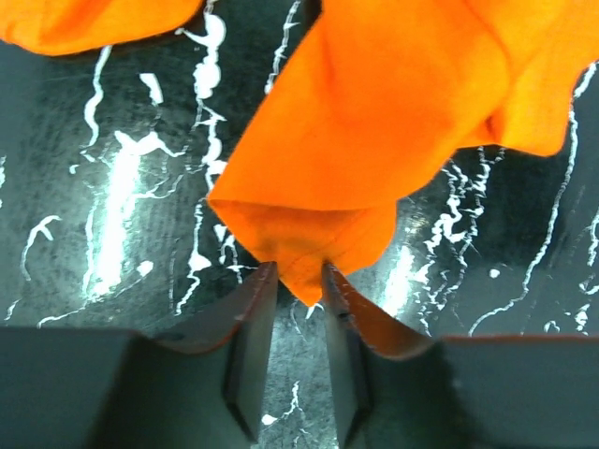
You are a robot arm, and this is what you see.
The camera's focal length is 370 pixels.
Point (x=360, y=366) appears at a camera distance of 6.7 cm.
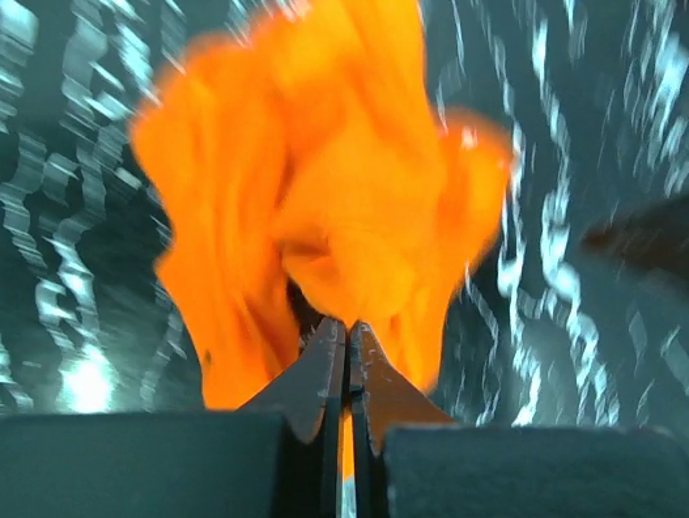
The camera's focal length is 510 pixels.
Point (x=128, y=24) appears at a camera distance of 34.0 cm.
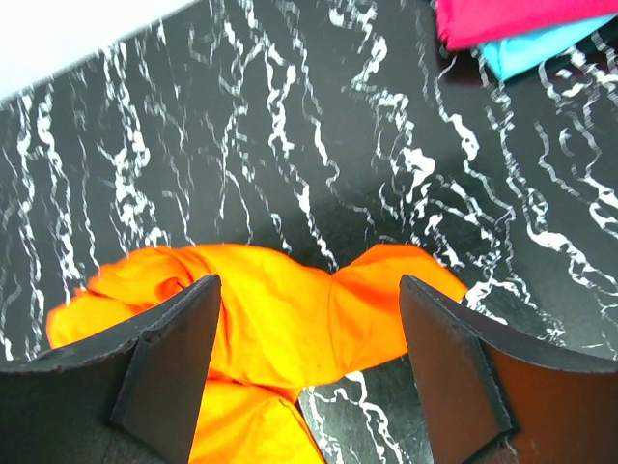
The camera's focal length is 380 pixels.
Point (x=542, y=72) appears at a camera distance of 37.6 cm.
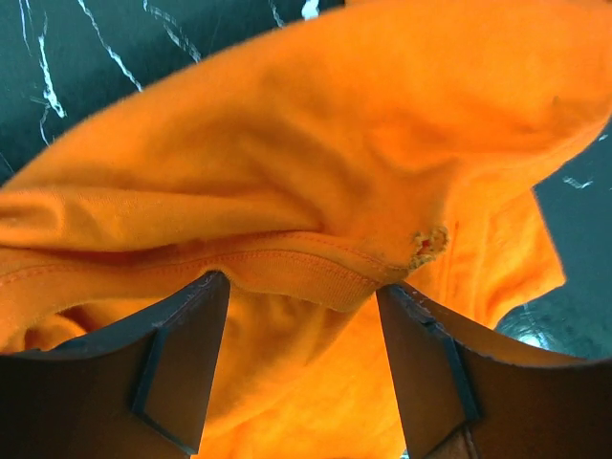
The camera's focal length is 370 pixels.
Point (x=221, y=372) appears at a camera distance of 15.9 cm.
